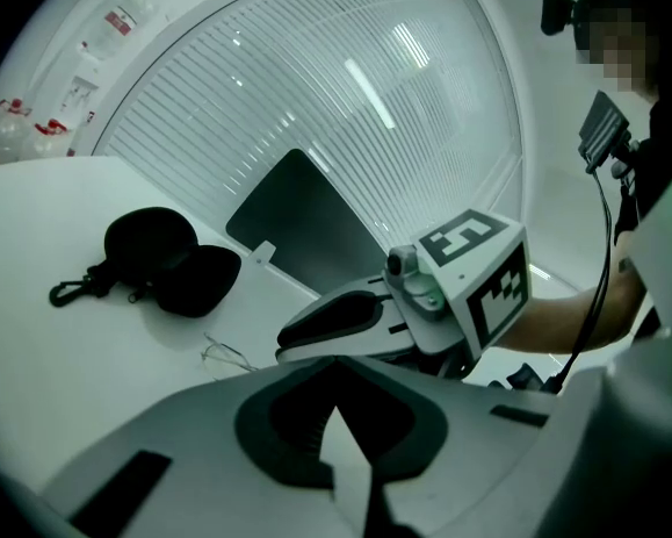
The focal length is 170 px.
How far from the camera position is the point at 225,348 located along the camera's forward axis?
0.494 ft

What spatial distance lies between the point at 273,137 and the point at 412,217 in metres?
0.478

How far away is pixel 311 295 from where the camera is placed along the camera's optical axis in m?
0.487

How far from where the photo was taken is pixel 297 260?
42.5 cm

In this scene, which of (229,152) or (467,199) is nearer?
(229,152)

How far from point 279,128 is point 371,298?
387 mm

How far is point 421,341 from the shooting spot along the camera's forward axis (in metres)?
0.087

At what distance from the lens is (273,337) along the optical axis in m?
0.224

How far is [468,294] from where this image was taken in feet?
0.232

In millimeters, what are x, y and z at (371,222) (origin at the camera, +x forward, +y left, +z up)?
(505, -106, 137)

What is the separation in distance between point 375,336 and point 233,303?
197mm

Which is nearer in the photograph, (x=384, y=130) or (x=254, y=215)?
(x=254, y=215)

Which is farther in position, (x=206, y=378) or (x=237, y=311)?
(x=237, y=311)

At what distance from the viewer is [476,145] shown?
0.557 meters

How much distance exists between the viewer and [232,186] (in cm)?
31.7

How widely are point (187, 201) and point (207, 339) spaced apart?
0.314m

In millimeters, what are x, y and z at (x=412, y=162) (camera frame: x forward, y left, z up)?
(470, -235, 328)
